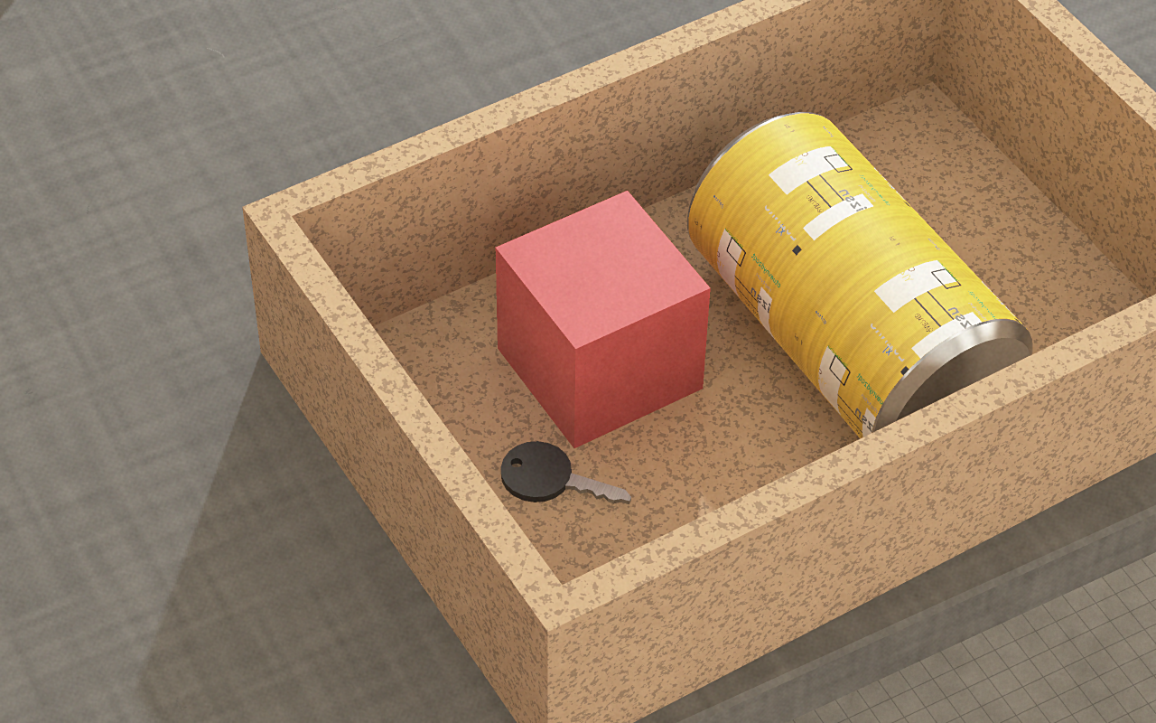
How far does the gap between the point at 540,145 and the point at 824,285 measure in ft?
0.38

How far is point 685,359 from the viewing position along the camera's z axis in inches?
35.31

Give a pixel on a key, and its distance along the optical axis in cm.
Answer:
(549, 475), 88.6 cm

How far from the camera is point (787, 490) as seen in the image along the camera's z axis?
79.6 centimetres

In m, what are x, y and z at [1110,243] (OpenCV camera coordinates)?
(0.195, -0.043, 0.953)

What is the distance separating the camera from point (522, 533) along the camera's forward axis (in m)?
0.79

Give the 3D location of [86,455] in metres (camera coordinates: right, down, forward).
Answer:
(-0.170, 0.033, 0.897)

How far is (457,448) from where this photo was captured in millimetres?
806

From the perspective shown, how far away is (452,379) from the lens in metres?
0.92

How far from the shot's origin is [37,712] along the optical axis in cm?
83.0

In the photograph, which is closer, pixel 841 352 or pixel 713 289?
pixel 841 352

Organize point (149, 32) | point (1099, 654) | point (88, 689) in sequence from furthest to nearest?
point (1099, 654), point (149, 32), point (88, 689)

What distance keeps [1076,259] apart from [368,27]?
0.30 metres

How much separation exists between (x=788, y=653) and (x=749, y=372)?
11.7cm

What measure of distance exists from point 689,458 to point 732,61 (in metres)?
0.15

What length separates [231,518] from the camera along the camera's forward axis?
0.88 m

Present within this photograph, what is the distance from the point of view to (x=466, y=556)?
0.80 m

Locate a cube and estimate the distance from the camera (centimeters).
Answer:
[601,318], 86.6 centimeters
